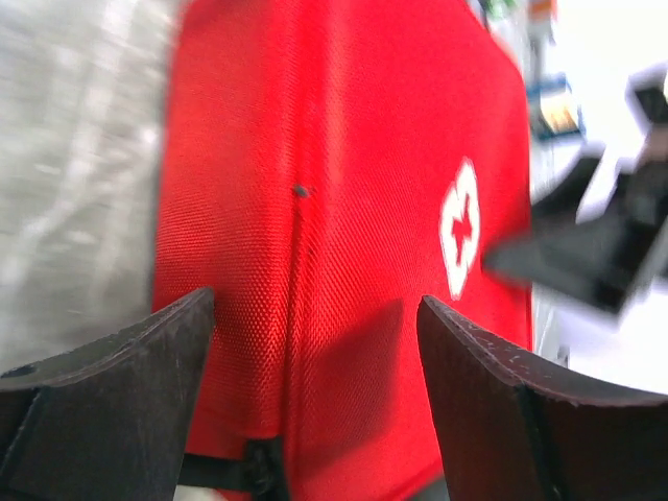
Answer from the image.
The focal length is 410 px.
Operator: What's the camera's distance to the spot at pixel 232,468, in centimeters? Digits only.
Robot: 13.1
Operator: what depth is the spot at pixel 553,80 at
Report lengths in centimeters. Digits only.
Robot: 54.4
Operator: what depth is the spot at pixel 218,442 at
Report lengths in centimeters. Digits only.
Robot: 13.4
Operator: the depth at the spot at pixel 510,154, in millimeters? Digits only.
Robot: 267
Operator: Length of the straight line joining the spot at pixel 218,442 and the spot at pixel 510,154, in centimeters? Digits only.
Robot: 24.0
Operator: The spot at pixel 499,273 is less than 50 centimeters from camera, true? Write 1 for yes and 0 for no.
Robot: 1
